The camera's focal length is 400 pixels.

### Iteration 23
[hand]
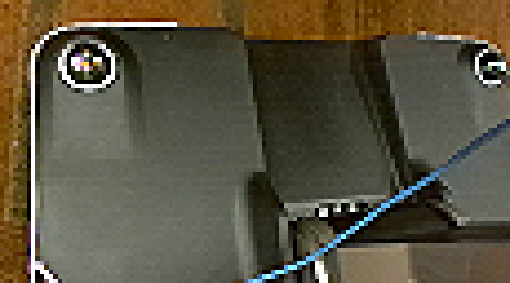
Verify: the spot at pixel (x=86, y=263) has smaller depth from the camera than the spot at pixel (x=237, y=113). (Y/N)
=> Y

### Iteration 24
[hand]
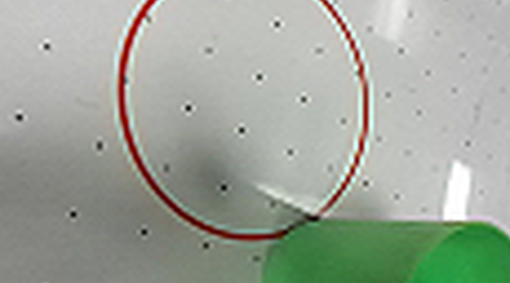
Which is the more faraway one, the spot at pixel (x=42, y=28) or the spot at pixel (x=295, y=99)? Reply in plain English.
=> The spot at pixel (x=295, y=99) sits farther back.
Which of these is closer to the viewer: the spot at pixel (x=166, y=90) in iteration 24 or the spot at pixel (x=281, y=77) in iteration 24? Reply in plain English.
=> The spot at pixel (x=166, y=90) in iteration 24 is the nearer one.
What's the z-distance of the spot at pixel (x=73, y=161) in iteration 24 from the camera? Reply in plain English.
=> That's 5.7 inches.
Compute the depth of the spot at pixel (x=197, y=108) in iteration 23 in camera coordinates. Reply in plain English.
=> Roughly 17.3 inches from the viewpoint.
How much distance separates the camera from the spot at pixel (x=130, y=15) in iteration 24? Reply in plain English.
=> 6.1 inches.
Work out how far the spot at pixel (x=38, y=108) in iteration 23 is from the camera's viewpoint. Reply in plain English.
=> Around 15.9 inches.
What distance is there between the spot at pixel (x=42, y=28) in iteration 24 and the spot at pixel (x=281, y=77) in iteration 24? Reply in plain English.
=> Estimated: 3.7 inches.
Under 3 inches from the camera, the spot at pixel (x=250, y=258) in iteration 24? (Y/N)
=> N
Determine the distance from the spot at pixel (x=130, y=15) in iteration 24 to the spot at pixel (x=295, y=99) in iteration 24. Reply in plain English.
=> I'd say 3.1 inches.
